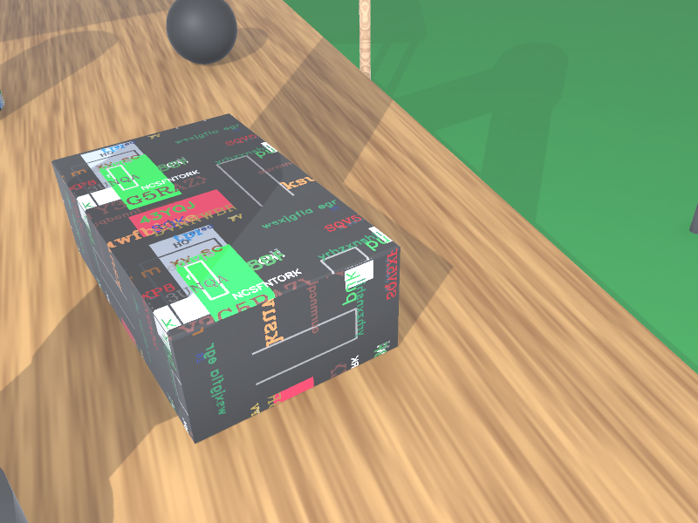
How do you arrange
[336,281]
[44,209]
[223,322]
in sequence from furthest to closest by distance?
1. [44,209]
2. [336,281]
3. [223,322]

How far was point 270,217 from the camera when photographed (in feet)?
1.002

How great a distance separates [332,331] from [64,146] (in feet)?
0.993

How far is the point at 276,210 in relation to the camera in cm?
31.0

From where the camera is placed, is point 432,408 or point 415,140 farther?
point 415,140

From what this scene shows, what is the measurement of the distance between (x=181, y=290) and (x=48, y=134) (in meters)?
0.307

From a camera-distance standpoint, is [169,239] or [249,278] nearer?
[249,278]

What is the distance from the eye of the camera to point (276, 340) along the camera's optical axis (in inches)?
10.74

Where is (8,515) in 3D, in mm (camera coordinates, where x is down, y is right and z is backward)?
(78, -104, -215)

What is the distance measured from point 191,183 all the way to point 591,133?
188.2cm

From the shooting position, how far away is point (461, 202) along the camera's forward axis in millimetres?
421

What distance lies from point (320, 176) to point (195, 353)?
219 mm

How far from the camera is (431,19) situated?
9.538 feet

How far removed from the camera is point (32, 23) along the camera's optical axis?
0.727 meters

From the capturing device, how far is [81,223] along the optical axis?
33.7 cm

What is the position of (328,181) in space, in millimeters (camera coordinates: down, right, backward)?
(-51, -13, -445)

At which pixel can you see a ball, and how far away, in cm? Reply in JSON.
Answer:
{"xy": [201, 30], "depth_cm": 57.8}

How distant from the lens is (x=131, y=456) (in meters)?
0.273
